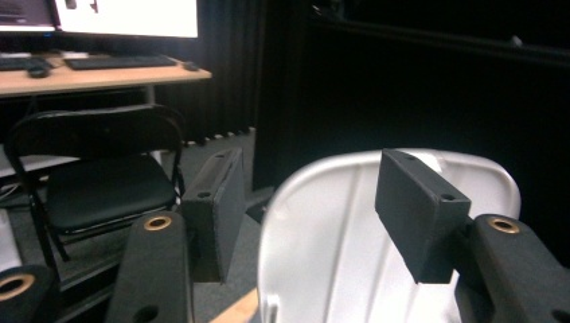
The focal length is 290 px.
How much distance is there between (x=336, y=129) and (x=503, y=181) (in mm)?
1325

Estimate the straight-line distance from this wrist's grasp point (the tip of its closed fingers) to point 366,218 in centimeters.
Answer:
7.3

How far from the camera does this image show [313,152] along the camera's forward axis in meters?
1.63

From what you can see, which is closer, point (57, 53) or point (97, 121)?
point (97, 121)

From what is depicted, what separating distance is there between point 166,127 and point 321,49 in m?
0.85

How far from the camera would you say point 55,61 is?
120.1 cm

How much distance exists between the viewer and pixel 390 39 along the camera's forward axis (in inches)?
45.61

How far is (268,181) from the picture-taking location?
1.61 meters

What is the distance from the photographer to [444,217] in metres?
0.07

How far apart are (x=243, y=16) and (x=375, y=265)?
2.26 metres

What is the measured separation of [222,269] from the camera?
82mm

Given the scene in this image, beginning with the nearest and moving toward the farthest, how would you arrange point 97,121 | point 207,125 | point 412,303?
point 412,303 → point 97,121 → point 207,125

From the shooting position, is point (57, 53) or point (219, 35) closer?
point (57, 53)

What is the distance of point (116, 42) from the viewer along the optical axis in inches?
57.62

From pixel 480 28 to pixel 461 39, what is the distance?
6.14 inches

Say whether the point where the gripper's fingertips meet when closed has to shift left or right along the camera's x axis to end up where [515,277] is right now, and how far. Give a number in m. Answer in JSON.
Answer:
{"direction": "right", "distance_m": 0.033}

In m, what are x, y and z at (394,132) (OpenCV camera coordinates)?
(0.477, -0.127, 1.271)

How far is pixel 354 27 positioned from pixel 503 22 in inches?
20.32

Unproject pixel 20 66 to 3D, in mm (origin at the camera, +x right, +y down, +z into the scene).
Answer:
(-941, -339, 1033)

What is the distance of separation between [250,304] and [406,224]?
459 mm

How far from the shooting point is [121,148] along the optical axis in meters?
0.82

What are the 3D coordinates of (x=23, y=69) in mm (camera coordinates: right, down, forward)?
(-934, -330, 1035)

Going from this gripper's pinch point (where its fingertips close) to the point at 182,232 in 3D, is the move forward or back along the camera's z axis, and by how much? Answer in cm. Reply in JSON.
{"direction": "back", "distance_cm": 4.5}

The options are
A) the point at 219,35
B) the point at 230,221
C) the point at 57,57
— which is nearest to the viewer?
the point at 230,221

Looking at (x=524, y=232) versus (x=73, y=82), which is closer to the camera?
(x=524, y=232)

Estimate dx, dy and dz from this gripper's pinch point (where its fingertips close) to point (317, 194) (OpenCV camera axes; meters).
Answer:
(0.008, 0.010, 0.043)

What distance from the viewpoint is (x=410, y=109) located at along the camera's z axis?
1188mm
